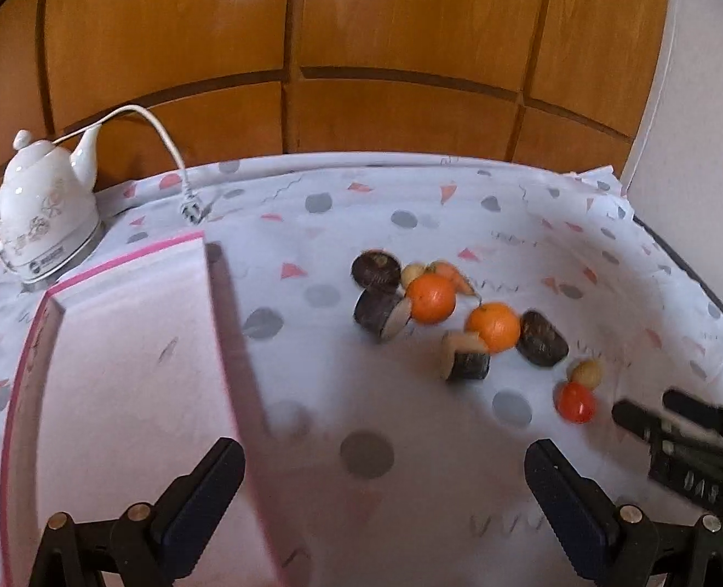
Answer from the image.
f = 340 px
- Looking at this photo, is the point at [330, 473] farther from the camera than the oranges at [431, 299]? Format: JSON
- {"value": false}
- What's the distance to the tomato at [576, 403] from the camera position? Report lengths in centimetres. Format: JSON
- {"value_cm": 18.5}
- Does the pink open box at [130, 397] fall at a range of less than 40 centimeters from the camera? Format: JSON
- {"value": true}
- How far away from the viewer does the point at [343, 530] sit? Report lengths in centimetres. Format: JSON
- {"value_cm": 13.8}
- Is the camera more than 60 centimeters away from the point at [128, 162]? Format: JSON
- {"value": false}
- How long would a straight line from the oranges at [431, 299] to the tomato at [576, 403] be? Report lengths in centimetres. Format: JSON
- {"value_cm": 12.9}
